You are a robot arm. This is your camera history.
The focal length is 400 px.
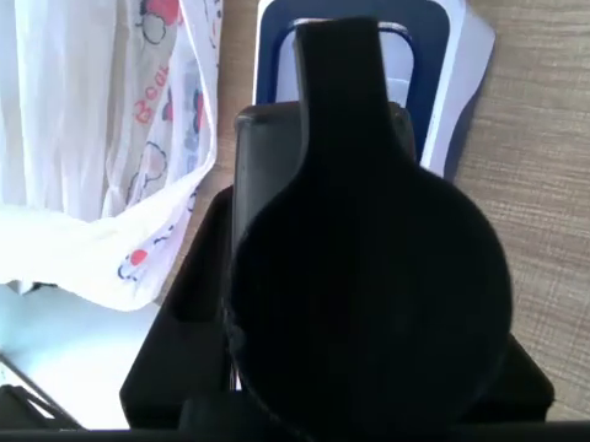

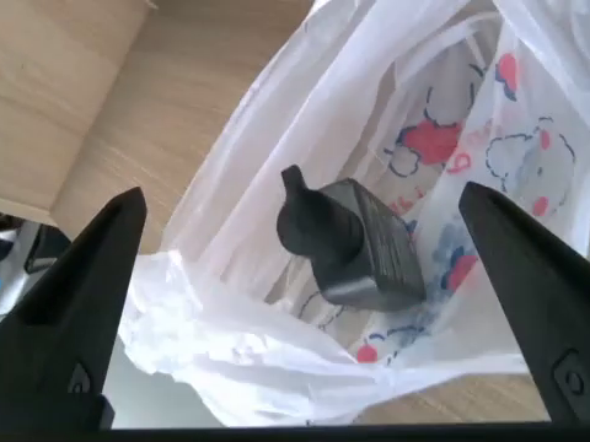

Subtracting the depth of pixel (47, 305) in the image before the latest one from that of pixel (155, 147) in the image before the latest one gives -1.676 metres.
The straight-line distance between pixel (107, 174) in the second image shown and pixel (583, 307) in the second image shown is 0.522 metres.
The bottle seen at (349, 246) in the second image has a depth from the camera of 0.201 metres.
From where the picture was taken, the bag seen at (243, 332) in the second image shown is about 0.195 metres away.
